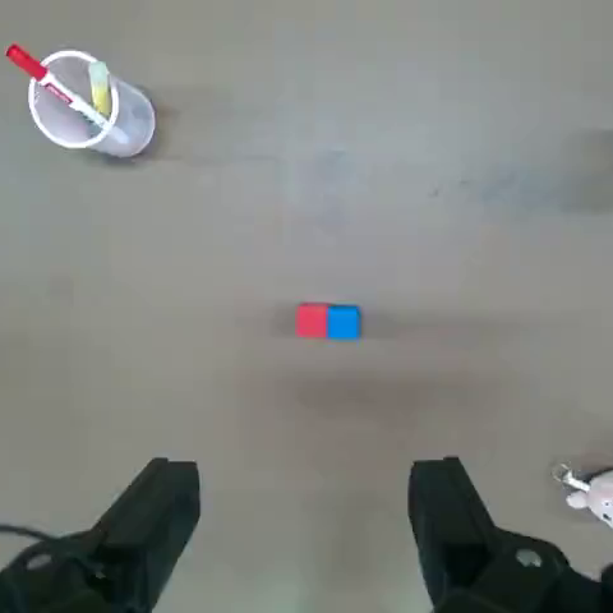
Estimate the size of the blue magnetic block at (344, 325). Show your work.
Physical span ≈ 3.8 cm
Edges: (344, 305), (344, 339)
Span in pixels = 339 − 305 = 34 px
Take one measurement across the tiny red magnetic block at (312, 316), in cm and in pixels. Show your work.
Physical span ≈ 4.0 cm
Edges: (312, 303), (312, 337)
Span in pixels = 337 − 303 = 34 px
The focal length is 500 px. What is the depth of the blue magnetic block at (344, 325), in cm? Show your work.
Depth = focal length × physical span / span in pixels = 500 × 3.8 / 34 = 55.9 cm
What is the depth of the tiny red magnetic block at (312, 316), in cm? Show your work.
Depth = focal length × physical span / span in pixels = 500 × 4.0 / 34 = 58.8 cm
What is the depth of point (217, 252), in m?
0.596
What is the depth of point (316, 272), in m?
0.594
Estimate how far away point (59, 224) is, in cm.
59.9
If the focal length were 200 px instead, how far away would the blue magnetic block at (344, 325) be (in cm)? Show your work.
Depth = focal length × physical span / span in pixels = 200 × 3.8 / 34 = 22.4 cm
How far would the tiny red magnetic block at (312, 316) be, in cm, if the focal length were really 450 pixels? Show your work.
Depth = focal length × physical span / span in pixels = 450 × 4.0 / 34 = 52.9 cm
